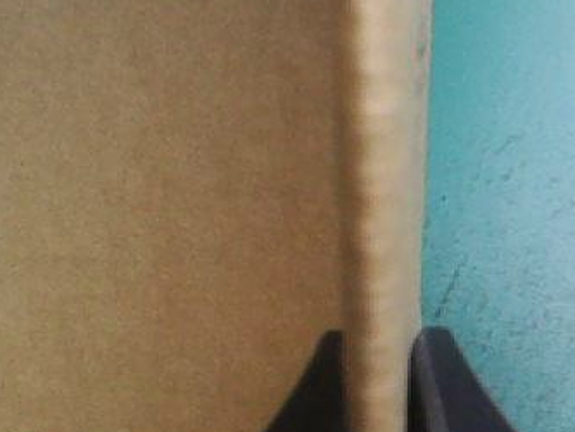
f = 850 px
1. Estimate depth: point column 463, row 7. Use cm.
45.8
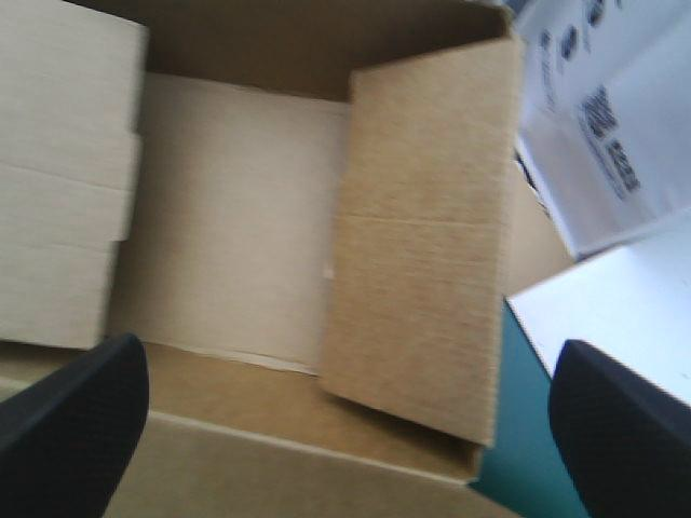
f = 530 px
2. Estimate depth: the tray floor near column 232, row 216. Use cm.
36.8
